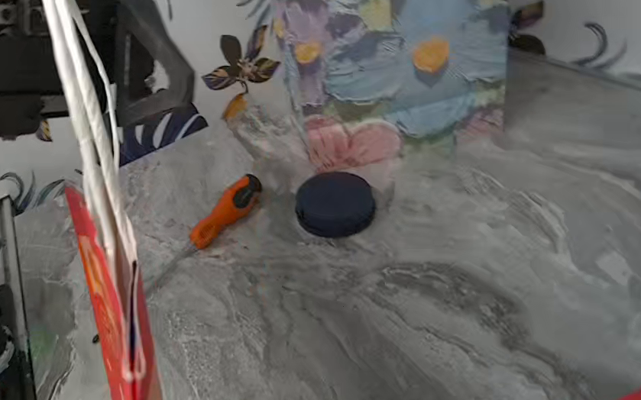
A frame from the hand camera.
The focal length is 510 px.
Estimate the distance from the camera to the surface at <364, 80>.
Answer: 60.9 centimetres
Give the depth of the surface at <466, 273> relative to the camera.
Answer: 53.6 centimetres
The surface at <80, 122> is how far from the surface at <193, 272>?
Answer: 46.9 centimetres
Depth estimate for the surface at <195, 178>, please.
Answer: 69.2 centimetres
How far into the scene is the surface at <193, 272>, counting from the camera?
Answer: 55.6 centimetres
